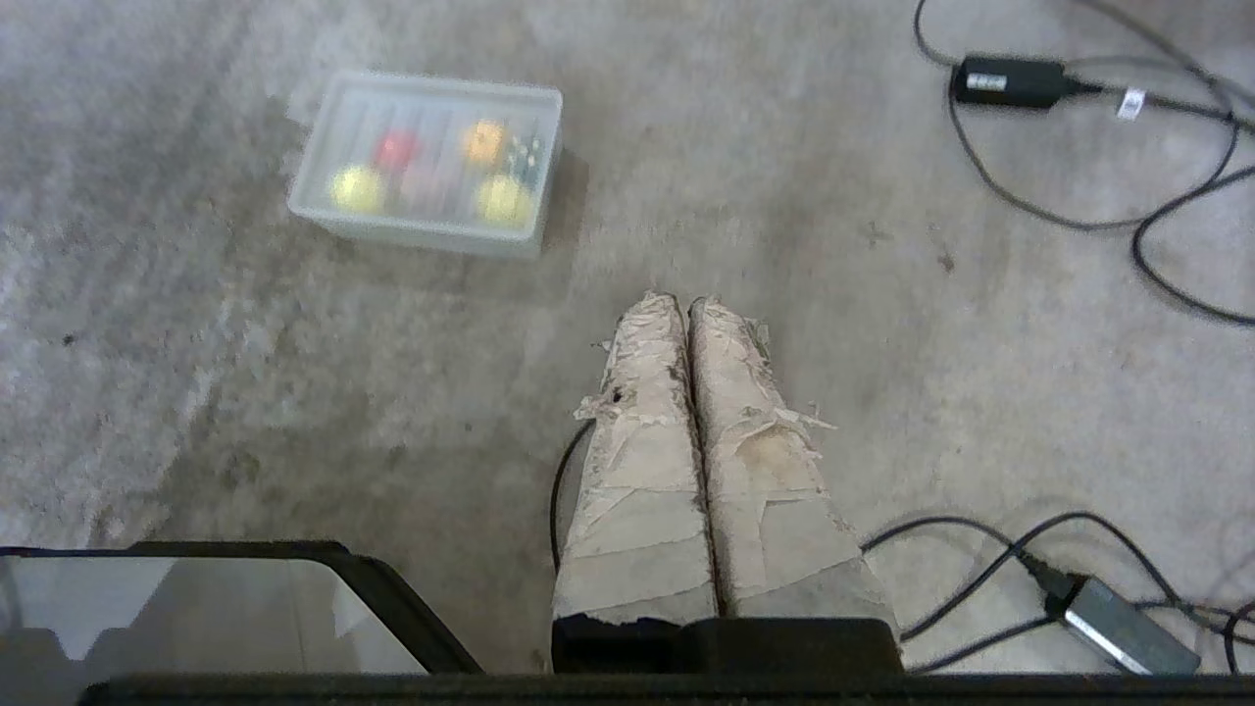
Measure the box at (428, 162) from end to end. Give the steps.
Actual size ≈ 27.6 cm
Edge pixels: (305, 150), (553, 175)
Size in pixels = √((553 - 305)² + (175 - 150)²) = 249 px
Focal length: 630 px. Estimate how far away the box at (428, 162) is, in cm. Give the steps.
Distance from the camera = focal length · actual size / size in pixels = 630 · 27.6 / 249 = 69.8 cm
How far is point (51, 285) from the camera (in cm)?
73.1
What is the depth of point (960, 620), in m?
0.587
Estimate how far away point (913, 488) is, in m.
0.622
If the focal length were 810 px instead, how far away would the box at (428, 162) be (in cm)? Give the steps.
Distance from the camera = focal length · actual size / size in pixels = 810 · 27.6 / 249 = 89.8 cm
